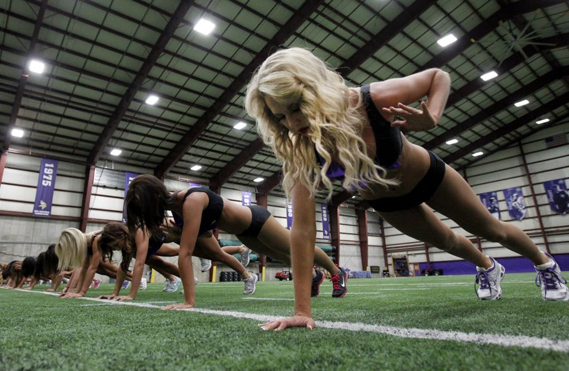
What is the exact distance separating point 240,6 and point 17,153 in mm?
13673

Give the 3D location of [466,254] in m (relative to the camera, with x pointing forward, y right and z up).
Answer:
(2.38, 1.34, -0.51)

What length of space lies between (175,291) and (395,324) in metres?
5.59

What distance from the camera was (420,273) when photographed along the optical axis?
1083 inches

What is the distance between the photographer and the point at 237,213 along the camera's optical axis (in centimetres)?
318

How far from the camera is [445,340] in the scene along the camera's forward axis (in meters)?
1.03

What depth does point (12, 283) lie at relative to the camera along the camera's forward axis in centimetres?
871

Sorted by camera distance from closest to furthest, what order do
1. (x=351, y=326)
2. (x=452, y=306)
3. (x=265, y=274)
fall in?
(x=351, y=326)
(x=452, y=306)
(x=265, y=274)

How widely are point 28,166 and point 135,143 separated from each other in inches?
205

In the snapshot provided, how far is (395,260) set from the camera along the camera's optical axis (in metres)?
29.5

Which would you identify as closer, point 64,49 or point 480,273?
point 480,273

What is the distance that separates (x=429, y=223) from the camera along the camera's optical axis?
201 cm

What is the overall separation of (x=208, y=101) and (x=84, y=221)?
29.2ft

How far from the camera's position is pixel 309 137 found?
4.85ft

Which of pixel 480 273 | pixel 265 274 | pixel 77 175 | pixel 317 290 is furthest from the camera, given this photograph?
pixel 265 274

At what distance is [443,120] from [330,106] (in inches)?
828

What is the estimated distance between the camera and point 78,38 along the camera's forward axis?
463 inches

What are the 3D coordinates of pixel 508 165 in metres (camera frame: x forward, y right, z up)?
(24.19, 16.67, 1.49)

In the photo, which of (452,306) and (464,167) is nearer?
(452,306)

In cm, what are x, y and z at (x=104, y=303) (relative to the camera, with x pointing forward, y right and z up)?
(309, -171, -112)

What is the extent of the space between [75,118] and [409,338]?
18.2 meters

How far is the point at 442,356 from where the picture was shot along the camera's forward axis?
32.9 inches

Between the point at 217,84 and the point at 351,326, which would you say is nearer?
the point at 351,326
